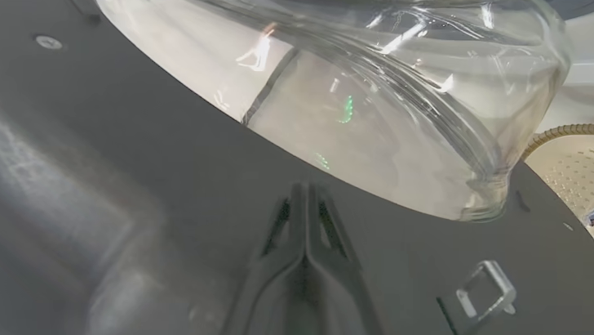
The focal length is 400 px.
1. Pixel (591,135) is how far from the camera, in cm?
42.5 centimetres
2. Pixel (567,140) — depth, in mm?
454 millimetres
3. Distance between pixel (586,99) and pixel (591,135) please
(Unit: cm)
6.9 centimetres
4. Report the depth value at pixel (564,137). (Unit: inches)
17.8 inches
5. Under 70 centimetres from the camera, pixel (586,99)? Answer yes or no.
Yes
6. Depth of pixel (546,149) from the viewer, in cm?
47.1 centimetres
